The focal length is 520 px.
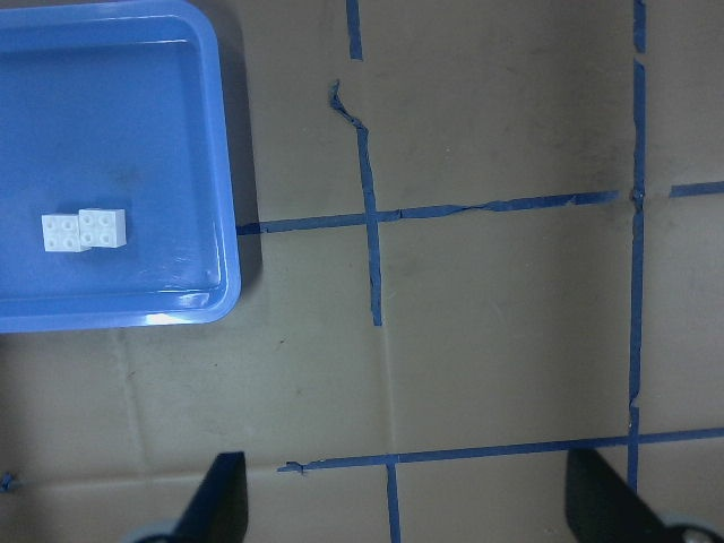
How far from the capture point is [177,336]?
1.617ft

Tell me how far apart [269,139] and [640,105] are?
1.055 ft

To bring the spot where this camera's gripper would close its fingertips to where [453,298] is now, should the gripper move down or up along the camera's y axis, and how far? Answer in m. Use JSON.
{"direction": "up", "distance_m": 0.032}

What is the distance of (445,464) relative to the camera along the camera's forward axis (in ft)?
1.701

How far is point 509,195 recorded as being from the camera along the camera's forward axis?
464mm

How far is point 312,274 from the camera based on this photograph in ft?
1.573

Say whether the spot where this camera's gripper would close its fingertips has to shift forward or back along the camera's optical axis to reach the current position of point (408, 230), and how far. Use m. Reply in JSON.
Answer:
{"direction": "forward", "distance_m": 0.312}

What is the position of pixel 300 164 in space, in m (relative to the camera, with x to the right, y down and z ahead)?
(-0.060, -0.091, 0.460)

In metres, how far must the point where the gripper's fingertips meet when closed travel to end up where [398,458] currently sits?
0.380

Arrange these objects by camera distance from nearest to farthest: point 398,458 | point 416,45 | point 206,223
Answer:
point 416,45 → point 206,223 → point 398,458

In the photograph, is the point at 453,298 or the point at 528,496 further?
the point at 528,496

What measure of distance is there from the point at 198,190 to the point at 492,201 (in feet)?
0.858

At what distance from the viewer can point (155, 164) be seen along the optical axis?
0.460m

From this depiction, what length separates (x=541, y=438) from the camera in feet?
1.680

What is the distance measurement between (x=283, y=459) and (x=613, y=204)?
0.394m

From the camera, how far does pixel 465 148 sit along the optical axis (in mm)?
456

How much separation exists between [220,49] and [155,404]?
334 mm

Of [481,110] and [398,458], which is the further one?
[398,458]

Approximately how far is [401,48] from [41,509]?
57.2 centimetres

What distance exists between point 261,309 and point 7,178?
254 millimetres

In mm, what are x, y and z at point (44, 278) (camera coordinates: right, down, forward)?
(-300, 10, 483)

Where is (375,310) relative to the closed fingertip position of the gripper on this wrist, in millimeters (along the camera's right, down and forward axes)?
(-5, -21, 327)

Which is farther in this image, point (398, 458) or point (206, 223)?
point (398, 458)

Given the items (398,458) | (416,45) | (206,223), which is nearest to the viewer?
(416,45)

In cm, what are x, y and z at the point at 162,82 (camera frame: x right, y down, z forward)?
(-17.6, -15.9, 44.6)

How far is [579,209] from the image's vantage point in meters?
0.467

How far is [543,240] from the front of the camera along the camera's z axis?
1.551 ft
